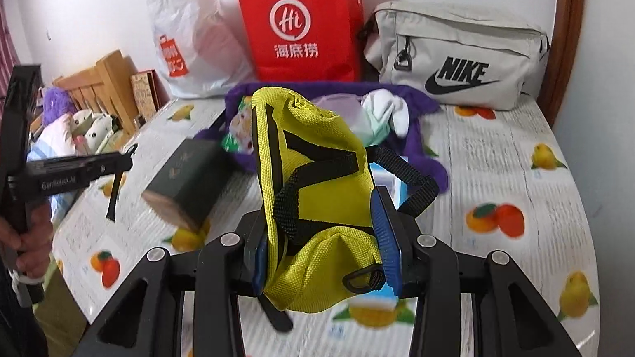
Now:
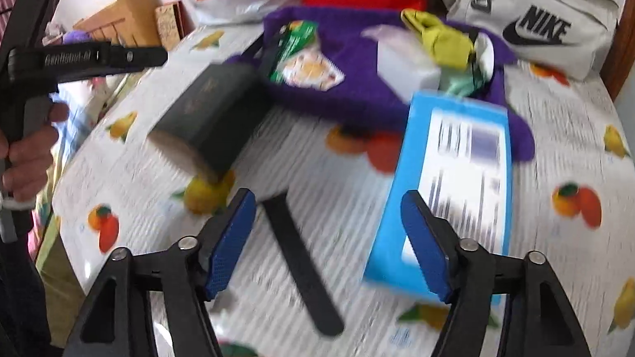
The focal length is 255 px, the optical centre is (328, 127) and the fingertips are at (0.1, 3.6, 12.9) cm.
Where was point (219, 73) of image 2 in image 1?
[193, 146]
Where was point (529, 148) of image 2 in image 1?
[442, 181]
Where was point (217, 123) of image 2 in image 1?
[194, 185]
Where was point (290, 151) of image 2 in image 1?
[250, 203]
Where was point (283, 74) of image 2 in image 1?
[242, 145]
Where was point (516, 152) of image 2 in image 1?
[428, 187]
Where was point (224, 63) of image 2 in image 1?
[196, 137]
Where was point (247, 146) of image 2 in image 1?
[218, 201]
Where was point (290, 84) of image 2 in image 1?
[247, 153]
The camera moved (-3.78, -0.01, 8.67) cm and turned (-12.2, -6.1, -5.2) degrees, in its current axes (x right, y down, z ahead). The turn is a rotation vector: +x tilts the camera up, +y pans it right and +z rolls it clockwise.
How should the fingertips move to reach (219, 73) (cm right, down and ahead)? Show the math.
Same point in image 1: (193, 146)
Lens distortion: too large to triangulate
Depth ≈ 25.4 cm
Right of the camera ≈ -11.8 cm
Down from the camera ≈ -5.8 cm
Offset = (right, down, depth) - fingertips = (-11.8, -5.8, 25.4) - (0.1, 3.6, 12.9) = (-11.9, -9.4, 12.5) cm
Would closing now pinch that exact spot? no
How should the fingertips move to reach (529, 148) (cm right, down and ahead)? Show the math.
Same point in image 1: (442, 181)
Lens distortion: too large to triangulate
Depth ≈ 20.6 cm
Right of the camera ≈ 21.2 cm
Down from the camera ≈ 2.2 cm
Offset = (right, down, depth) - fingertips = (21.2, 2.2, 20.6) - (0.1, 3.6, 12.9) = (21.1, -1.4, 7.7) cm
Would closing now pinch that exact spot? no
